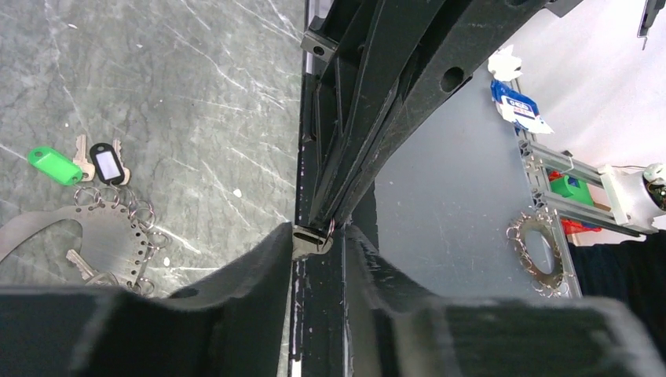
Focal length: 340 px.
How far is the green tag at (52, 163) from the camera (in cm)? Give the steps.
Real size ≈ 5.0 cm
Endpoints: (32, 150), (79, 181)
Size in the image = √((79 − 32)² + (181 − 150)²) = 56 px
Distance from the camera = focal length × real size ÷ size in the image = 340 × 5.0 ÷ 56 = 30.4 cm
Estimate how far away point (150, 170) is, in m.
0.362
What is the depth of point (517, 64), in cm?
79.8
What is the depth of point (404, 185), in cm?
52.6
